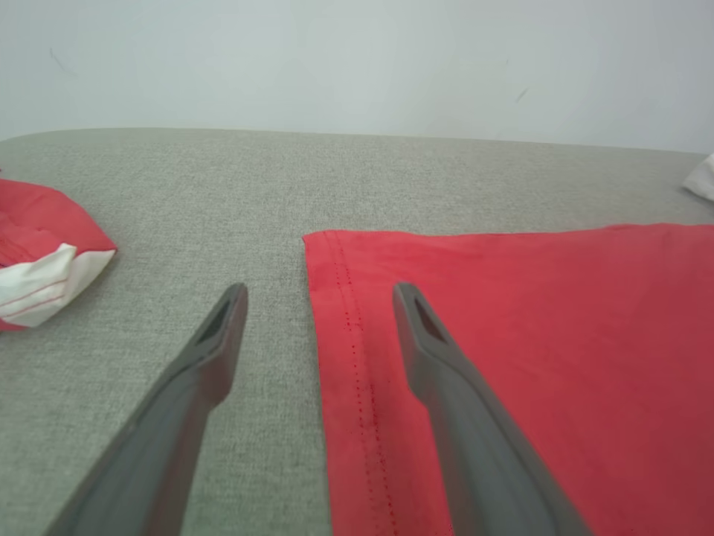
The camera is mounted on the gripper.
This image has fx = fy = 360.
From pixel (192, 54), how far is pixel (314, 315) (m)? A rough figure will do. Leave out the unit.
Answer: 0.42
Which is further off, pixel (46, 286) or pixel (192, 54)?
Answer: pixel (192, 54)
distance from pixel (323, 346) to pixel (46, 286) (m)? A rough figure will do. Leave out the unit.
Answer: 0.10
What distance is pixel (323, 346) from the camera at (m)? A rough figure will do. Leave out the unit.
Answer: 0.14
What depth does the camera see pixel (101, 159) at (m)? A rough figure will do. Leave out the unit.
Answer: 0.25
